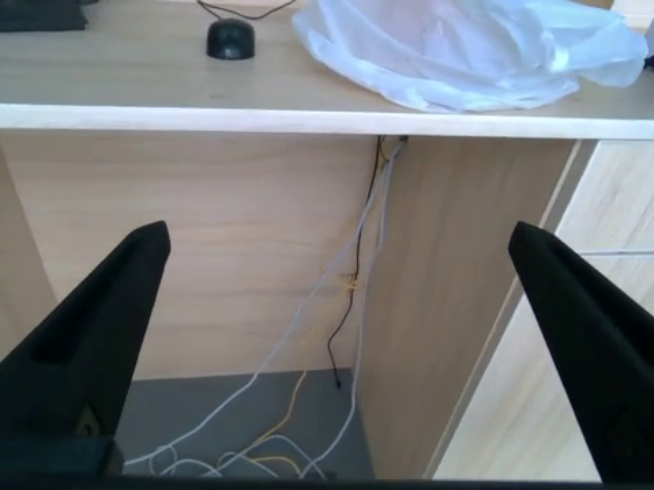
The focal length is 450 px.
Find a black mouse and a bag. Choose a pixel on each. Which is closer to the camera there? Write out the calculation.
Black mouse: at (230, 33), depth: about 46.2 cm
Bag: at (451, 55), depth: about 34.2 cm
Comparison: 34.2 < 46.2
Closer to the camera: bag
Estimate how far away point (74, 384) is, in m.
0.08
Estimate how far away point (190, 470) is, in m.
1.06
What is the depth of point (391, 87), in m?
0.37
